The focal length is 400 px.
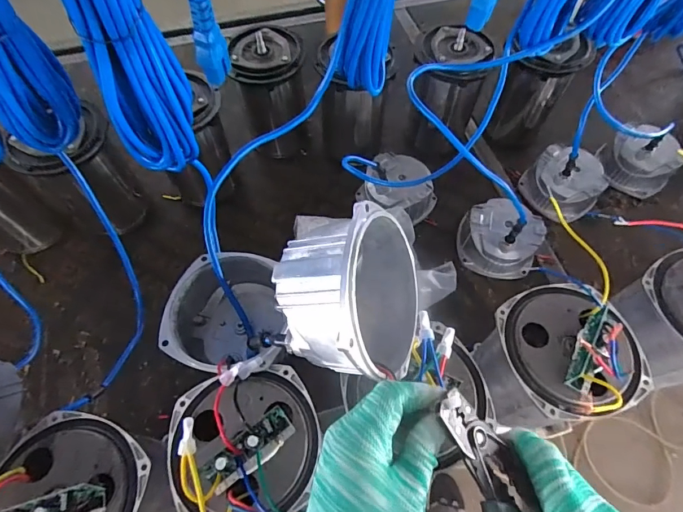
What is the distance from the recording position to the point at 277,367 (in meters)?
0.395

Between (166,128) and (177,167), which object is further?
(177,167)

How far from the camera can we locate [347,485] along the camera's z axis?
24.3cm

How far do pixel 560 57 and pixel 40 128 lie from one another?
746mm

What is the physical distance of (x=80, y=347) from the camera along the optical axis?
2.081ft

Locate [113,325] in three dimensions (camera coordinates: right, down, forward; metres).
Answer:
(-0.382, 0.116, 0.667)

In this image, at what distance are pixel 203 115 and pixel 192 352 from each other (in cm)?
36.6

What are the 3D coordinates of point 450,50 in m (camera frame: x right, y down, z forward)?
(0.185, -0.349, 0.676)

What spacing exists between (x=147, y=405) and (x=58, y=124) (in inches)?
16.07

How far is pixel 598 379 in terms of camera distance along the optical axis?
14.75 inches

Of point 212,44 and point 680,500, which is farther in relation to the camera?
point 680,500

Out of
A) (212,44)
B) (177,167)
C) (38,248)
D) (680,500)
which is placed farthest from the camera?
(680,500)

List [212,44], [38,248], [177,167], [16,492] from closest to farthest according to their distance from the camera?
[212,44], [16,492], [177,167], [38,248]

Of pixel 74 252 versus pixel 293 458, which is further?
pixel 74 252

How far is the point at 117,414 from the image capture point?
0.597 meters

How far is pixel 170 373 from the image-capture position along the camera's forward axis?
626 mm

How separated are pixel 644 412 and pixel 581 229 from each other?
1.027m

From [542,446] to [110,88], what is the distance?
0.455m

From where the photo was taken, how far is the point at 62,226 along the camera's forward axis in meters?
0.735

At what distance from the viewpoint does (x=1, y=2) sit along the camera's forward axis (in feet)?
1.032

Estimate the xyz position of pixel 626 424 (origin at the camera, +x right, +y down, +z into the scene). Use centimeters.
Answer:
(98.4, 58.2, 137.5)

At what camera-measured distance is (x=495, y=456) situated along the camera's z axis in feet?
0.926

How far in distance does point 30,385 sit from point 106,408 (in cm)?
12.4
